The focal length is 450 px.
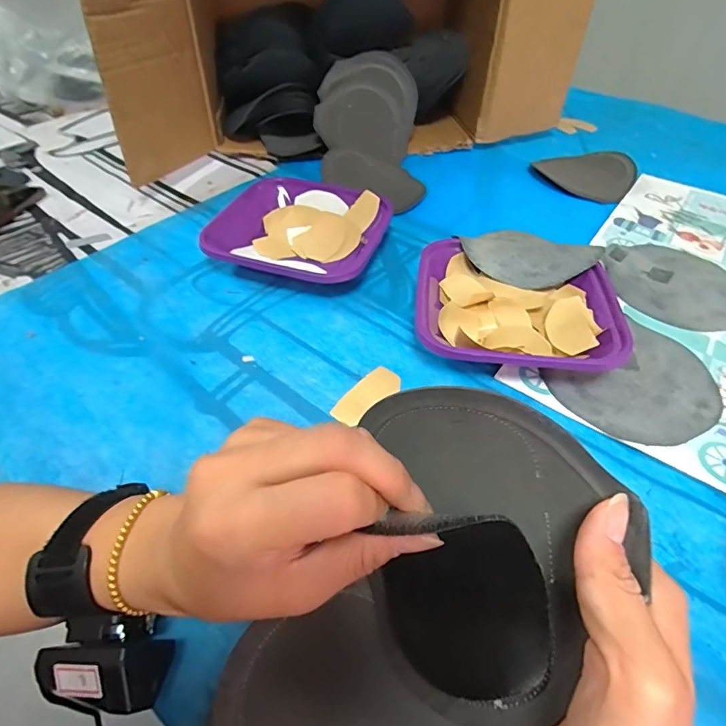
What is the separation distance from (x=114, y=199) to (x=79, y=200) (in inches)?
1.88

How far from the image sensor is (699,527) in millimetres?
317

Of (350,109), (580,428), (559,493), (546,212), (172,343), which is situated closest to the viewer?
(559,493)

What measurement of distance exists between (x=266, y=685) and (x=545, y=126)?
898 millimetres

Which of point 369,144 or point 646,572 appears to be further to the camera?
point 369,144

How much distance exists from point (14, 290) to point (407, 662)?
0.510 m

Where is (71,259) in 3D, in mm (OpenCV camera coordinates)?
(-338, -120, 523)

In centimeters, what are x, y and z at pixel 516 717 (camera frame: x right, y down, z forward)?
(6.1, 14.2, 18.0)

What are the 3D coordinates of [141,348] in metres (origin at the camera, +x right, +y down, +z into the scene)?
(-0.205, -0.014, 0.418)

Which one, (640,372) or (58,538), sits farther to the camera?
(640,372)

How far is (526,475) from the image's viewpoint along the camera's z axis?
0.638 feet

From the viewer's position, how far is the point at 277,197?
58.1 centimetres

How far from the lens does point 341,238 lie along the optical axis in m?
0.533

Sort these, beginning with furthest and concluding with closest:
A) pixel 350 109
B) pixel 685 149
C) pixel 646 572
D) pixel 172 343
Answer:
pixel 685 149 > pixel 350 109 > pixel 172 343 > pixel 646 572

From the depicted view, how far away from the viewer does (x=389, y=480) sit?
17.2 cm

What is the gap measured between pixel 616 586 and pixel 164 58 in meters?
0.684

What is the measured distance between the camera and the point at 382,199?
0.550 m

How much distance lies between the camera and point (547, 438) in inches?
7.31

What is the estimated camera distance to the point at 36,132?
784mm

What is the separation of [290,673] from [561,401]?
29.2 cm

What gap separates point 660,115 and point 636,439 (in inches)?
36.18

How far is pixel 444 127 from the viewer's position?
0.814m

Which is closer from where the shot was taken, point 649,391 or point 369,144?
point 649,391
